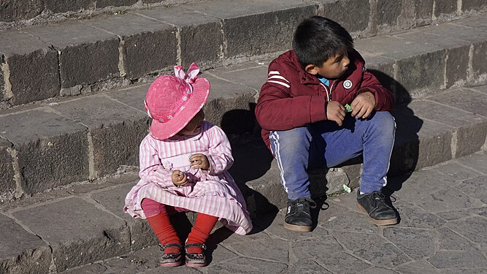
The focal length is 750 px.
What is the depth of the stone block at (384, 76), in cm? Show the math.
Edges: (362, 52), (396, 88)
Physical size ≈ 35.6 cm
Size in pixels = sqrt((396 - 362)^2 + (88 - 52)^2) = 50 px
Distance from the camera = focal length * physical size / size in pixels = 750 * 35.6 / 50 = 534.0 cm
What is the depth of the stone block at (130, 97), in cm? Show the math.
Edges: (105, 94), (145, 94)
Physical size ≈ 25.3 cm
Size in pixels = 145 - 105 = 40 px
Distance from the camera = focal length * physical size / size in pixels = 750 * 25.3 / 40 = 474.4 cm
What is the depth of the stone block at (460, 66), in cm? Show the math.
Edges: (455, 47), (452, 86)
Physical size ≈ 30.1 cm
Size in pixels = sqrt((455 - 452)^2 + (86 - 47)^2) = 39 px
Distance from the camera = focal length * physical size / size in pixels = 750 * 30.1 / 39 = 578.8 cm
